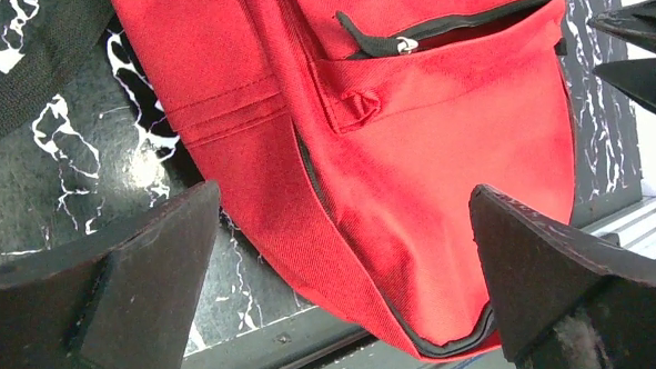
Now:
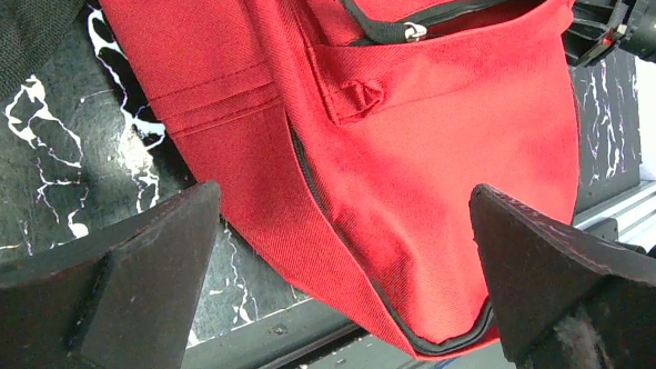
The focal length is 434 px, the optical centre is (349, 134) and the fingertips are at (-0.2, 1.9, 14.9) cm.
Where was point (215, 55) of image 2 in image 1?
[227, 69]
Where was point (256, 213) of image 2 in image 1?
[265, 219]
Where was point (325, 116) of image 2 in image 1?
[327, 125]
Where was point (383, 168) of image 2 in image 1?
[382, 174]
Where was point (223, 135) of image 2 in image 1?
[235, 143]
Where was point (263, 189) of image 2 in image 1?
[271, 195]
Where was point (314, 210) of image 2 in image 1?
[319, 212]
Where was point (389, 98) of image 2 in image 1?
[385, 107]
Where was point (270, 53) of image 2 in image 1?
[277, 67]
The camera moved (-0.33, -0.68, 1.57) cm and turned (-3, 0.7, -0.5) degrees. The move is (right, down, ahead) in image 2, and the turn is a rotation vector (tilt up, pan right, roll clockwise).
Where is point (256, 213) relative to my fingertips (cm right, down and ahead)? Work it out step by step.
Same point in image 1: (265, 219)
Lens distortion: small
Without the rotation = (265, 219) rotated by (3, -0.7, 0.5) degrees = (260, 195)
Shift in y = 195 - 213 = -18 px
Pixels from centre = 195 - 134 = 61 px
Depth = (focal length * move down - pixels from centre * move ahead) / shift = (434 * (-0.68) - 61 * 1.57) / (-18) = (-295.12 - 95.77) / (-18) = -390.89 / (-18) = 21.7 cm
Right of the camera = (x - centre x) * depth / focal length = (256 - 349) * 21.7 / 434 = -4.6 cm
Down from the camera = (y - centre y) * depth / focal length = (213 - 134) * 21.7 / 434 = 3.9 cm
From the fingertips = (right, down, depth) - fingertips = (-4.6, 3.9, 21.7) - (-0.2, 1.9, 14.9) = (-4.4, 2.0, 6.8) cm
Between the fingers? no
